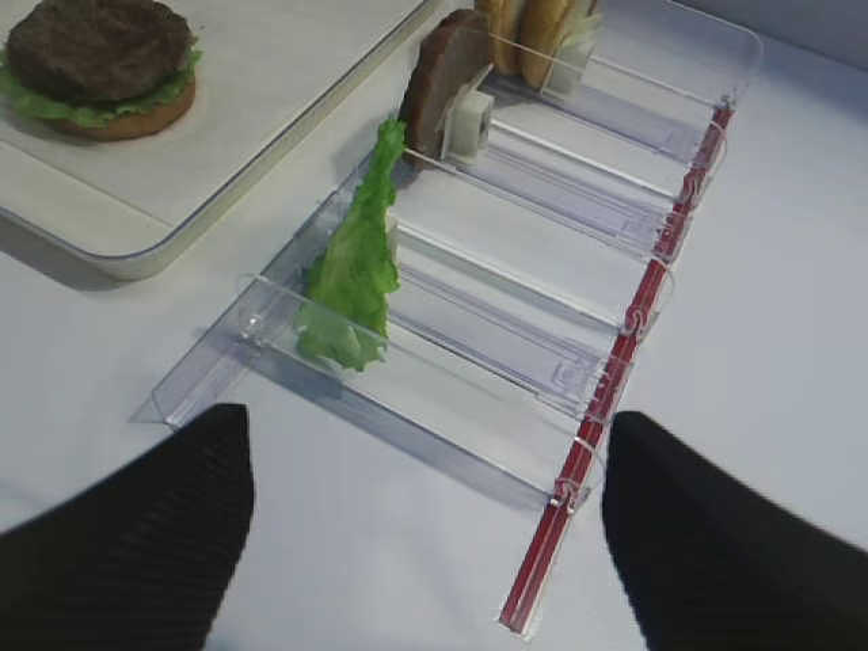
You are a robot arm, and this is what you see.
Prompt: quick check: the lettuce at x=354, y=265 left or right of the tool tip
Response: Going by the photo, left.

Prompt: Can you tell how far the lettuce at x=354, y=265 is from the camera?
Response: Approximately 275 mm.

